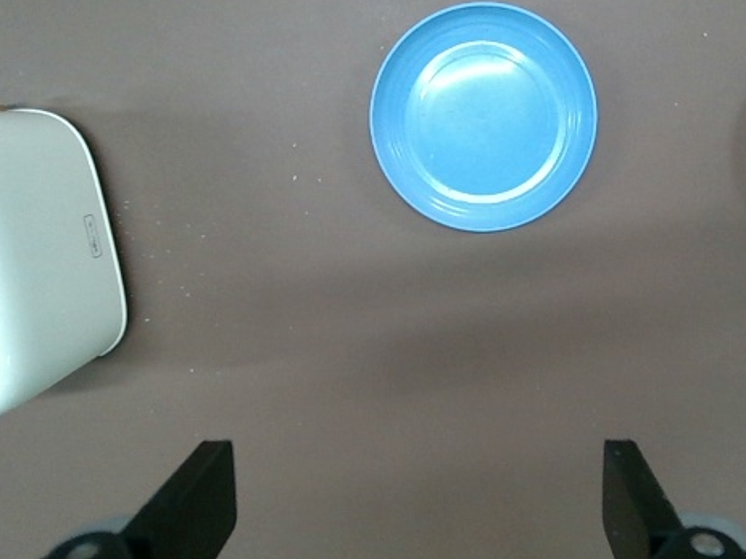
Of two statements, 'the toaster at (31,281) is left of the centre' and 'the toaster at (31,281) is right of the centre', which is false, the second or the first?
The second.
Left or right: which direction should I push the toaster at (31,281) to widen its gap from the photo's centre line?
Left.
